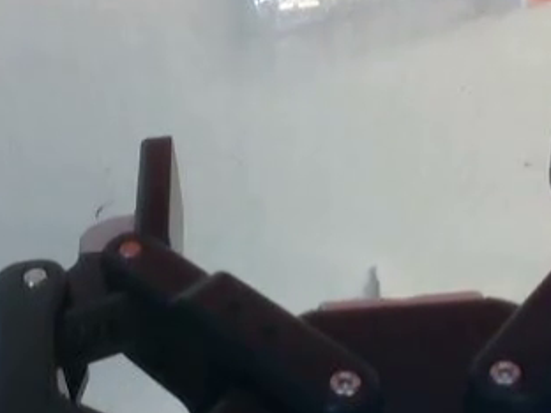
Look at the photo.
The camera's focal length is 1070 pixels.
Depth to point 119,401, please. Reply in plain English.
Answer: Looking through the camera, point 119,401 is about 26.2 inches away.
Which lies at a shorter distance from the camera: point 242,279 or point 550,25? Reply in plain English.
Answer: Weighing point 242,279 against point 550,25 for camera distance, the nearer is point 550,25.
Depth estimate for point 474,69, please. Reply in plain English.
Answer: In camera coordinates, point 474,69 has a depth of 21.3 inches.
